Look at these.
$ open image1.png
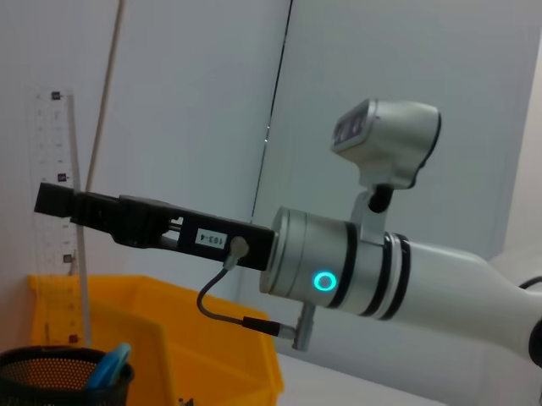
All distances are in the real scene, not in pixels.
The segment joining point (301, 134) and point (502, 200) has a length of thirty-three centimetres.
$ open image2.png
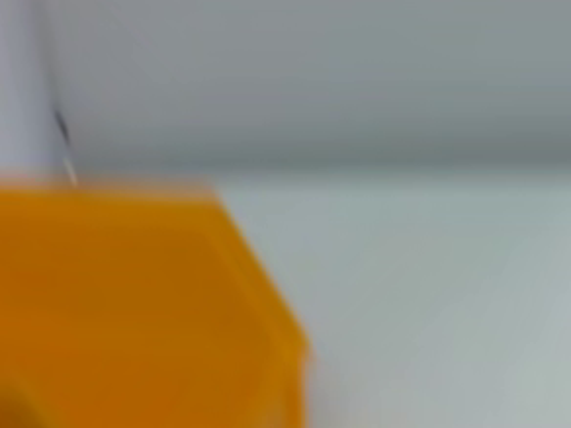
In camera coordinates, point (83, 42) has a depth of eighty-three centimetres.
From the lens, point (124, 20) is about eighty-one centimetres away.
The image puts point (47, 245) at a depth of fifty centimetres.
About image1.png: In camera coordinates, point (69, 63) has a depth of forty-nine centimetres.
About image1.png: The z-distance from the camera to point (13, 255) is forty-eight centimetres.
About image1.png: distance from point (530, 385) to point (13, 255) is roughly two hundred forty-two centimetres
